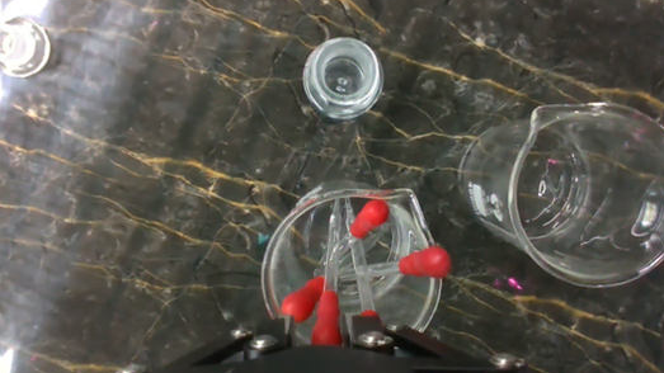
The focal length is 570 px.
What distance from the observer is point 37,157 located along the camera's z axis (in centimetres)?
37.0

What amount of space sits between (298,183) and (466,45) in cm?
14.0

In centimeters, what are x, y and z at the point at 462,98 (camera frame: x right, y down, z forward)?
(8.4, -5.7, 36.9)

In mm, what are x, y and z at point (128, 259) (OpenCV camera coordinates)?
(-132, 47, 375)

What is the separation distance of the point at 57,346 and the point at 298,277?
165 millimetres

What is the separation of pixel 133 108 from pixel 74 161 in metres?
0.052

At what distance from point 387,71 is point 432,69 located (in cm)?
2.9

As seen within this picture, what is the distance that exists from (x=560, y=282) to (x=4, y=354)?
0.366 meters

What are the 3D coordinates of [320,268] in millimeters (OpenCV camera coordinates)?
(-7, 53, 372)

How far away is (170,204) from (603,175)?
273 millimetres

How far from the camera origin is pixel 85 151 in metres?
0.370

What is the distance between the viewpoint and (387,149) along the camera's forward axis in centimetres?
37.1

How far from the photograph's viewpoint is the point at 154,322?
14.90 inches

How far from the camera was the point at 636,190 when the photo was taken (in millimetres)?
310

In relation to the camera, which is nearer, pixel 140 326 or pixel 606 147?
pixel 606 147

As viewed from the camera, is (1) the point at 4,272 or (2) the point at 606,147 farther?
(1) the point at 4,272

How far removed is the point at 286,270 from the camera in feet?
1.192

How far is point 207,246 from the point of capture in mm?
375

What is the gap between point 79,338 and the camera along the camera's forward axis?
37.9 centimetres

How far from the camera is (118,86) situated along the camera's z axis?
367mm
